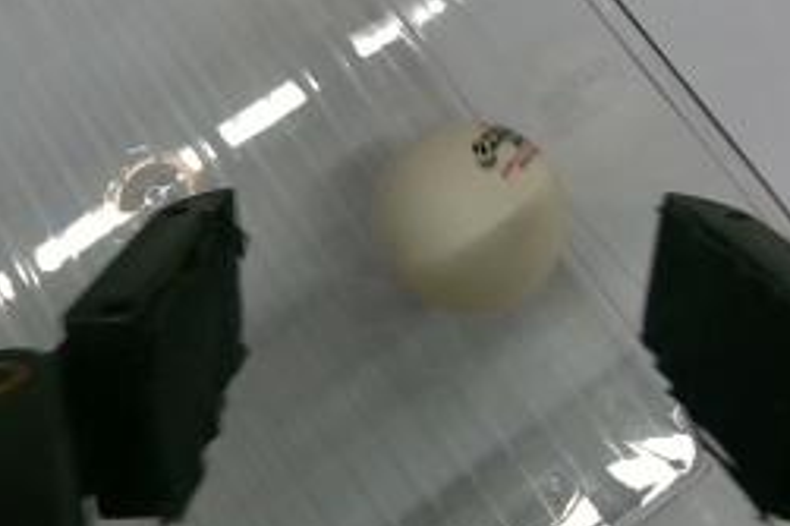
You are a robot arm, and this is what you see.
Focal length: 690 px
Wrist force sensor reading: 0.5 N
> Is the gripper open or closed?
The gripper is open.
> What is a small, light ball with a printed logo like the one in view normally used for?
Playing table tennis
> check: width of the white ball at (467, 215) < 0.8 inches?
no
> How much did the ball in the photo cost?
The photo can't tell us what the ball cost.
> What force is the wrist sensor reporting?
The wrist sensor is reporting 0.5 N.
> Estimate the distance between the camera and the white ball at (467, 215). Round it. Spell it out.
five inches
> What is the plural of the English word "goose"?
The plural of "goose" is "geese".
